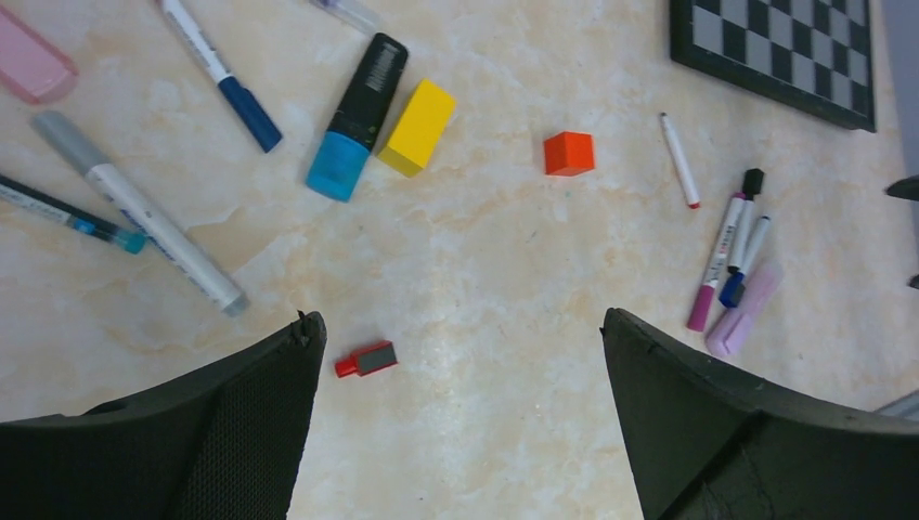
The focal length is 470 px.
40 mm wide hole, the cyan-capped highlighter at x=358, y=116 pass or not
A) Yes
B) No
A
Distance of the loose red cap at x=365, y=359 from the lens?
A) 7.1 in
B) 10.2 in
B
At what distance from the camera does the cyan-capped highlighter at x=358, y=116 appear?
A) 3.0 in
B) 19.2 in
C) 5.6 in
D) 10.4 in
D
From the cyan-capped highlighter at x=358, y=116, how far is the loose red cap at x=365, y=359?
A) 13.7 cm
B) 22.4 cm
A
